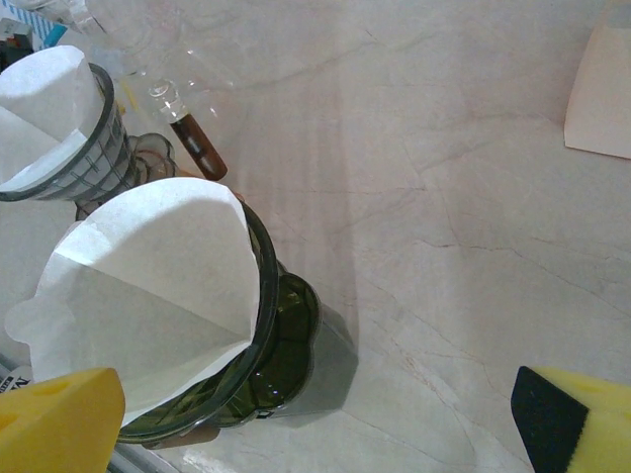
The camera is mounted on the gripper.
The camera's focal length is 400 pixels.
pixel (282, 37) range from camera: 0.46 m.
depth at pixel (630, 369): 0.24 m.
true distance pixel (608, 367) to pixel (512, 334): 0.06 m.
